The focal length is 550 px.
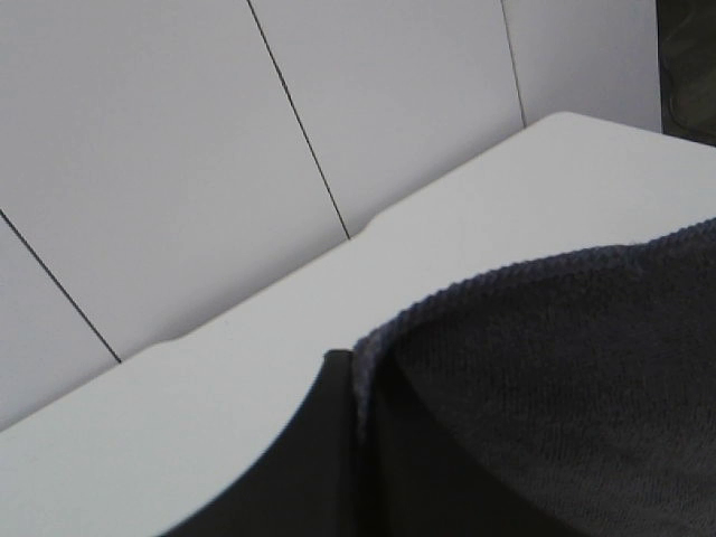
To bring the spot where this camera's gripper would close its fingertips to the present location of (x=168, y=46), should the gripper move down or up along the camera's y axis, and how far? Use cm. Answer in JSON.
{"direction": "up", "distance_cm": 26.3}

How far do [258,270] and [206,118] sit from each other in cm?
24.9

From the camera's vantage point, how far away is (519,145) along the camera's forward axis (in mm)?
948

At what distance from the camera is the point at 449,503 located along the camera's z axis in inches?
2.56

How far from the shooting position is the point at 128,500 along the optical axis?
2.020 ft

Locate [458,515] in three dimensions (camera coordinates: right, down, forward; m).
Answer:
(0.011, 0.030, 0.062)

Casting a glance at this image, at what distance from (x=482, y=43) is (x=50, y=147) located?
61.5 centimetres

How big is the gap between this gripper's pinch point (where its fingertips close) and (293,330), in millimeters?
646

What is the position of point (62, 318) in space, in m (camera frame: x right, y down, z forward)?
(-0.387, 0.098, 0.733)

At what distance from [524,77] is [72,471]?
0.869m

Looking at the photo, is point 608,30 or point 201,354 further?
point 608,30

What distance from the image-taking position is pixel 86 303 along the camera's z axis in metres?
0.742

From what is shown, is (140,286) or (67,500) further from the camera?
(140,286)

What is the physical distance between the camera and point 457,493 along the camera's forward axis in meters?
0.068

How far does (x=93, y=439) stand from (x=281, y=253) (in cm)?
35.2

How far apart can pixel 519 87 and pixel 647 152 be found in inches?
9.10

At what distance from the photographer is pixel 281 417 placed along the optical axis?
24.94 inches

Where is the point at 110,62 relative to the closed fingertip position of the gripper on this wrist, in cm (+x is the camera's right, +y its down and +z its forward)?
(-27.8, -23.8, 50.9)

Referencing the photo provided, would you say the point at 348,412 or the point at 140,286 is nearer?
the point at 348,412

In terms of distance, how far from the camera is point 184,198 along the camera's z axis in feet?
2.430

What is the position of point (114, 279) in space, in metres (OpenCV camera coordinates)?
(-0.323, 0.047, 0.745)

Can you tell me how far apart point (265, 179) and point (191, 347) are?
0.268 metres

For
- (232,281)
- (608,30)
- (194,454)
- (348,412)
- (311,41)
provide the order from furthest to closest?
(608,30)
(232,281)
(311,41)
(194,454)
(348,412)

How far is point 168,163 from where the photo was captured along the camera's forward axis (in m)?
0.710

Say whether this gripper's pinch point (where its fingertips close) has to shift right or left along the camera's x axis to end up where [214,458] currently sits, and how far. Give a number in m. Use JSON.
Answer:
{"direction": "left", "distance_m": 0.158}

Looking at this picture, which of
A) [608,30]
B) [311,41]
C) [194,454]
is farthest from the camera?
[608,30]

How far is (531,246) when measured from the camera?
722mm
